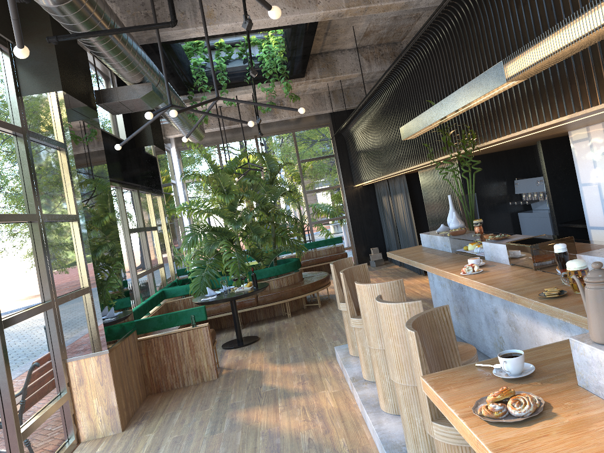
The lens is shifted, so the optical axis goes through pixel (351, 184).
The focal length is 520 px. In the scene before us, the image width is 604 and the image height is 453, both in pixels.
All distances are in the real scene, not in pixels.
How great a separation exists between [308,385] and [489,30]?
385 cm

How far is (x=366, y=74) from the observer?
973 centimetres

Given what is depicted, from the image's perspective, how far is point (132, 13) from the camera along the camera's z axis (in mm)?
5831

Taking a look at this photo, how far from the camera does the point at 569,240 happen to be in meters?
3.52

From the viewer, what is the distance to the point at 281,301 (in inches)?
337

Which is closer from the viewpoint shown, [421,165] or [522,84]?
[522,84]

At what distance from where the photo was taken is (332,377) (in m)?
5.34

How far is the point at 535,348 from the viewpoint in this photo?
202cm

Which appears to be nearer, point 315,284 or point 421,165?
point 421,165

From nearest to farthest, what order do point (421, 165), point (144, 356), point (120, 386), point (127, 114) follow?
point (120, 386), point (144, 356), point (421, 165), point (127, 114)

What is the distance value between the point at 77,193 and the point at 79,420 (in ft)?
6.91

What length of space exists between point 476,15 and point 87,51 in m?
4.34

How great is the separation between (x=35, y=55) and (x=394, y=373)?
4.43 meters

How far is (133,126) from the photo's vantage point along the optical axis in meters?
8.89

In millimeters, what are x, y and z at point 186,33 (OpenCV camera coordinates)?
(-1909, -1738, 6041)

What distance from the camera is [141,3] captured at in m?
5.85

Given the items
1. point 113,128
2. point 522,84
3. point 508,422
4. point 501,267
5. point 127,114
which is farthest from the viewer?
point 127,114

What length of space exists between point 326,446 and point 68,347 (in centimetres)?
270

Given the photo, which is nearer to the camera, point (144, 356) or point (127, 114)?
point (144, 356)

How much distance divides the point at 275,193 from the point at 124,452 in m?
5.66

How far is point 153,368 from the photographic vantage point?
5.92 m

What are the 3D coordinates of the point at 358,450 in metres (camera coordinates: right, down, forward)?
(0.05, 1.87, 3.68)

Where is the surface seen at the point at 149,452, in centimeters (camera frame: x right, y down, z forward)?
(-167, 221, 434)
